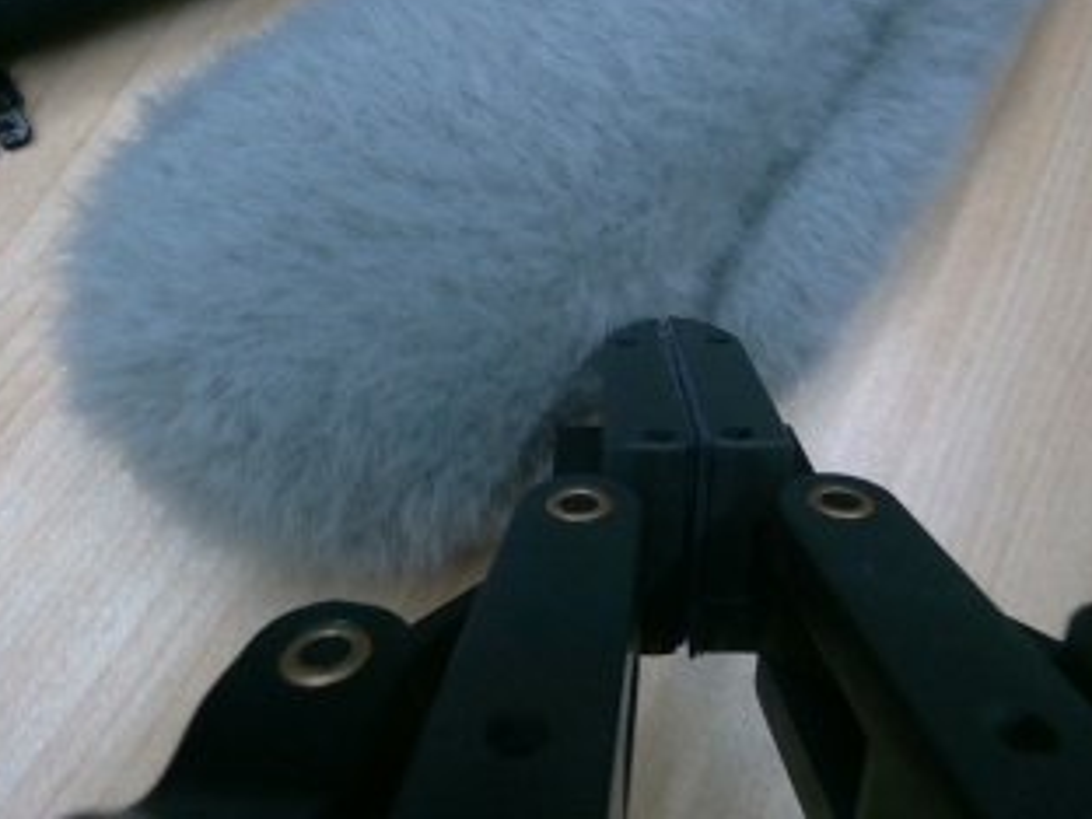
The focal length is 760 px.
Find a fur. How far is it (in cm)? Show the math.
Location: (491, 166)
Endpoints: (64, 276), (873, 276)
Span in the image = 873 - 64 = 809 px
Physical span: about 12.3 cm
Depth = focal length * physical span / span in the image = 760 * 12.3 / 809 = 11.6 cm
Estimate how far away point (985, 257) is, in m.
0.143
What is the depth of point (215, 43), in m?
0.138
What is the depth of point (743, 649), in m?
0.084
